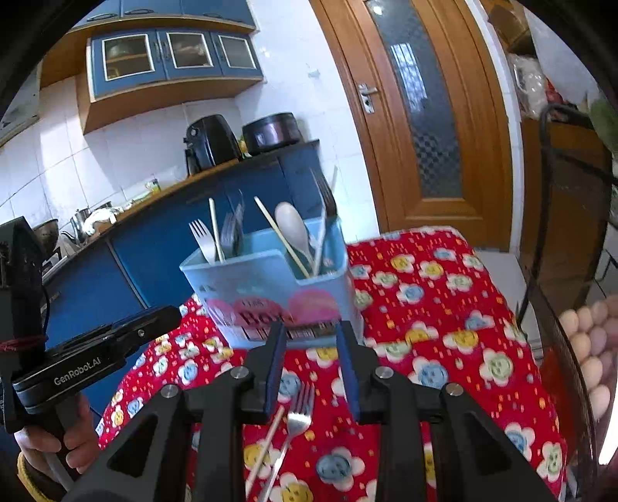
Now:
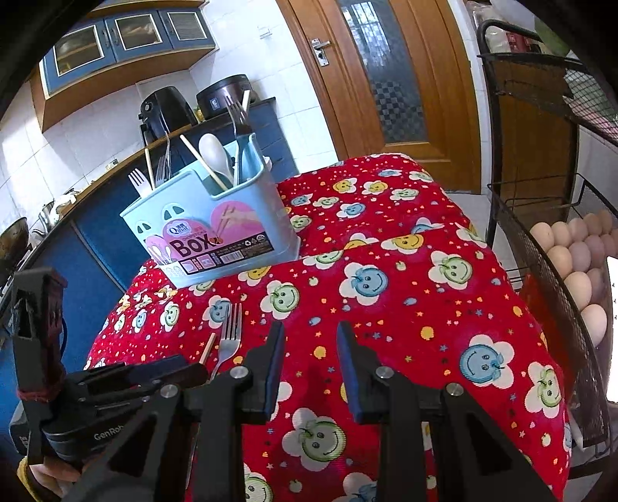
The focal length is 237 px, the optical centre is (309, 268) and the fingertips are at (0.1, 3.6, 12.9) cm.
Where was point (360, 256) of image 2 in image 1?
[426, 352]
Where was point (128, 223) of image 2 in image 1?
[188, 278]
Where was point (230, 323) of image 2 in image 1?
[300, 400]
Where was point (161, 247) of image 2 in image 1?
[225, 311]
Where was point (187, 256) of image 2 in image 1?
[253, 325]
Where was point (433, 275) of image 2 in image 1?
[483, 372]
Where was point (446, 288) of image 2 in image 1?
[492, 384]
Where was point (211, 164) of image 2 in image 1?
[290, 239]
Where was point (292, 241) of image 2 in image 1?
[359, 323]
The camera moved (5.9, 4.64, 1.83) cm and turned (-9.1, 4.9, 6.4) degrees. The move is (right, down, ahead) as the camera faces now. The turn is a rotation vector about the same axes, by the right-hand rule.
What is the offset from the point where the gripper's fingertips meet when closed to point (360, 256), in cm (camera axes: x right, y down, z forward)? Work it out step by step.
In image 1: (426, 352)
Lens distortion: too large to triangulate
Depth ~ 20.1 cm
Right of the camera = (x - centre x) * depth / focal length = (360 - 309) * 20.1 / 237 = 4.3 cm
Down from the camera = (y - centre y) * depth / focal length = (256 - 268) * 20.1 / 237 = -1.0 cm
Offset = (right, down, depth) - fingertips = (4.3, -1.0, 20.1) - (0.1, 3.6, 12.9) = (4.2, -4.6, 7.2) cm
Would the fingertips close on that exact spot? no
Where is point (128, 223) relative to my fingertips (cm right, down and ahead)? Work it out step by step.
In image 1: (188, 278)
Lens distortion: too large to triangulate
Depth ~ 22.6 cm
Right of the camera ~ -22.4 cm
Down from the camera ~ -5.5 cm
Offset = (right, down, depth) - fingertips = (-22.4, -5.5, 22.6) - (0.1, 3.6, 12.9) = (-22.5, -9.1, 9.7) cm
Would the fingertips close on that exact spot? no
